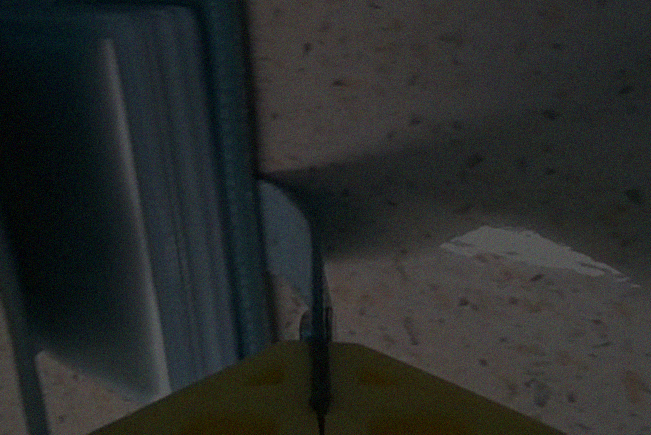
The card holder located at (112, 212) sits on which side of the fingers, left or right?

Left

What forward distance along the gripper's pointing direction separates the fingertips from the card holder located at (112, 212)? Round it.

5 cm

